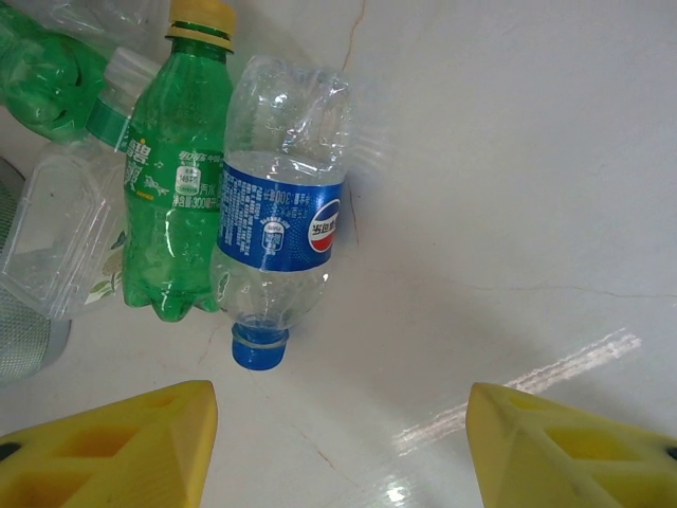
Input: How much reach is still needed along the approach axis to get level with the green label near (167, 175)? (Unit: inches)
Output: 4.7 in
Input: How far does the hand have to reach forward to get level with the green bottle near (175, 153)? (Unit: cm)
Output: 12.2 cm
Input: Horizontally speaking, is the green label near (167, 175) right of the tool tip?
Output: No
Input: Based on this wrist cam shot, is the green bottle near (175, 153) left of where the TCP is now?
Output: Yes
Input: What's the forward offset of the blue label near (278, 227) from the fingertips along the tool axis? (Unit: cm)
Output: 9.6 cm
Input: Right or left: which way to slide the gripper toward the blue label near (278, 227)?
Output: Left
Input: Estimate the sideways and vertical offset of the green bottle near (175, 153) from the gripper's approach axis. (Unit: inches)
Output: Left by 3.0 in; up by 1.1 in
